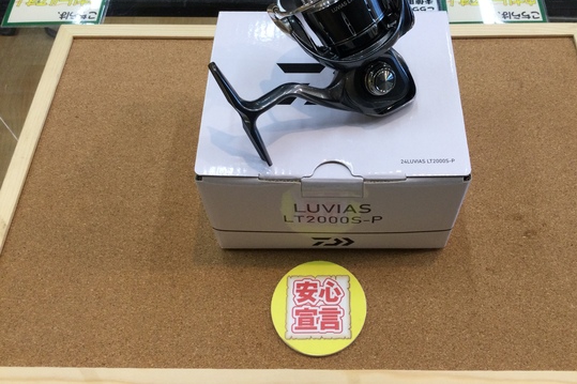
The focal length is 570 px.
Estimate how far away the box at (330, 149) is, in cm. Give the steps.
Edge pixels: (194, 158), (470, 156)
Actual span: about 17.9 cm
Span in the image = sqrt((470 - 194)^2 + (158 - 156)^2) = 276 px
Distance from the camera = focal length * actual span / span in the image = 570 * 17.9 / 276 = 37.0 cm
